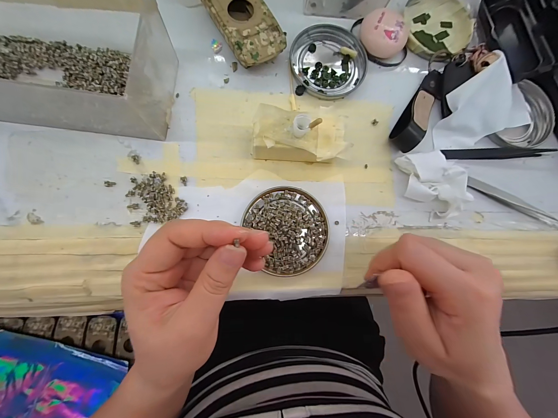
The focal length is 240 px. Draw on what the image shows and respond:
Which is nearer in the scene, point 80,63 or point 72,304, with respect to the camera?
point 72,304

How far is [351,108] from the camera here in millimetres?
246

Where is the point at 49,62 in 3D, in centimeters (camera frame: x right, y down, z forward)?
(-21.3, -13.7, 22.0)

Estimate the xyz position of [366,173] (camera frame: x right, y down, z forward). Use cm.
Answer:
(8.8, -3.6, 23.7)

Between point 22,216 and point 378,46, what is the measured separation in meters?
0.369

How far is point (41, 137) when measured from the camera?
0.218 metres

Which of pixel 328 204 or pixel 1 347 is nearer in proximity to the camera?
pixel 328 204

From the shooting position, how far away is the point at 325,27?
0.812ft

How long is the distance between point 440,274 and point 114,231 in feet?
0.824

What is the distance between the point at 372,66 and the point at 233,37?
0.146m

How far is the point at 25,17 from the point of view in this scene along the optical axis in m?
0.206

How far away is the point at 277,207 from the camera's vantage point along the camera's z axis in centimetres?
21.9

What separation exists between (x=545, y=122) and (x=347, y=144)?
0.789 feet

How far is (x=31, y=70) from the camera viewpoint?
0.217m

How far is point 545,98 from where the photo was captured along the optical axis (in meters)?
0.258

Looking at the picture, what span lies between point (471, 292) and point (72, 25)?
0.359m

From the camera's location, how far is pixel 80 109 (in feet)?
0.691

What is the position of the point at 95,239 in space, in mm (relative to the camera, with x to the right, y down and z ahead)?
(-158, 26, 204)

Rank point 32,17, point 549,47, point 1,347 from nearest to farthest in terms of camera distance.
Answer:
point 32,17 < point 549,47 < point 1,347

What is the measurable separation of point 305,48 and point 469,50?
0.553 feet

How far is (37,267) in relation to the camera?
0.644 feet

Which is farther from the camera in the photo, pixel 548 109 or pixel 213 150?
pixel 548 109

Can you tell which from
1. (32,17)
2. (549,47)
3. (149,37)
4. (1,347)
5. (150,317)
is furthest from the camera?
(1,347)
